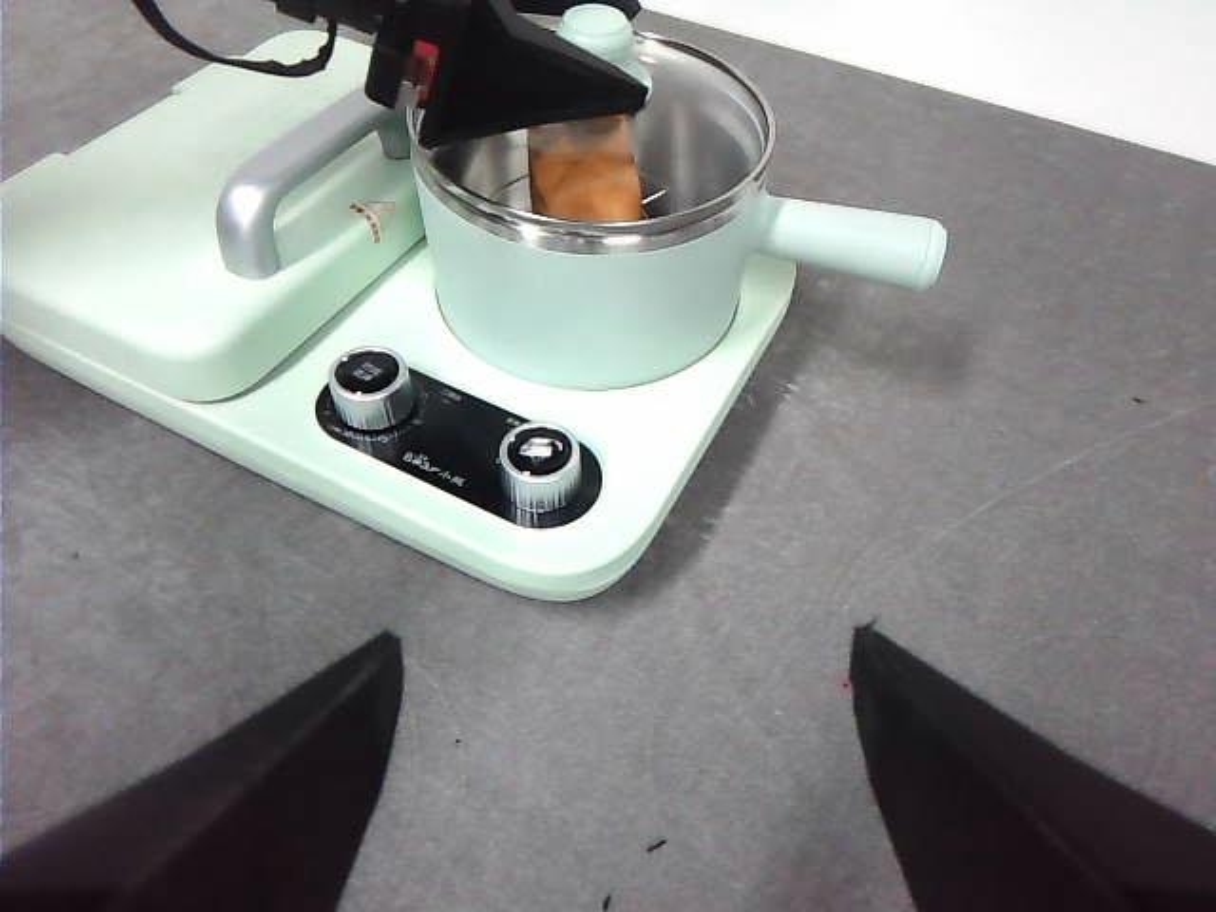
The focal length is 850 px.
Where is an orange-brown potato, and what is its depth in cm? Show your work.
Position in the image: (586, 173)
Opposite edges: (529, 169), (637, 169)
Apparent size = 637 − 529 = 108 px
Actual size ≈ 4.7 cm
Depth = focal length × actual size ÷ apparent size = 850 × 4.7 ÷ 108 = 37.0 cm
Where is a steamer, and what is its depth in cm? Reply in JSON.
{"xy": [589, 285], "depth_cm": 34.6}
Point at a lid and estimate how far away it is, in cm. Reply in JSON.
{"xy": [709, 113], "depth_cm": 40.6}
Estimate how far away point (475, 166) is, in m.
0.405
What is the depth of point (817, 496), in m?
0.432
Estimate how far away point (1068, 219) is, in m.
0.591
